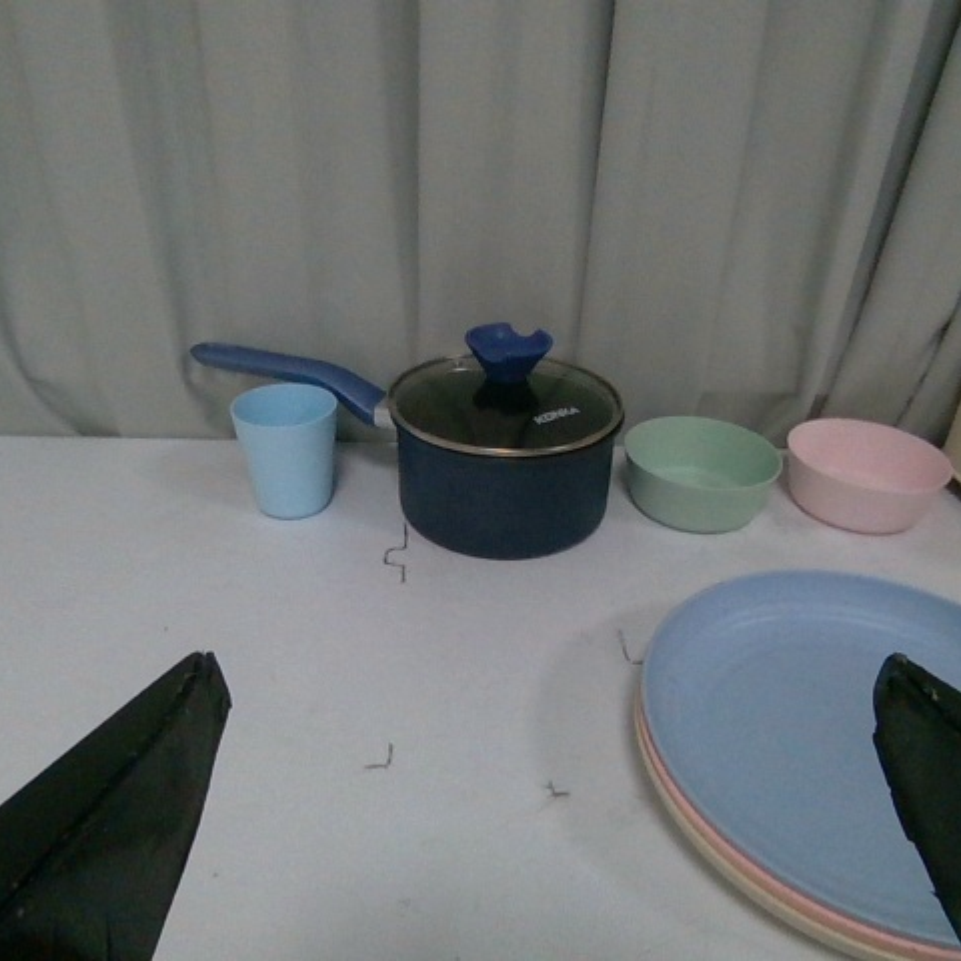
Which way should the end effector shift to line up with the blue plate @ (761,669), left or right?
The blue plate @ (761,669)? right.
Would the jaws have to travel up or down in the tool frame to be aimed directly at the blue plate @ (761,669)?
Move down.
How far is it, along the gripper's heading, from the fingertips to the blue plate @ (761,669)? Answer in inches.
The blue plate @ (761,669) is 10.3 in ahead.
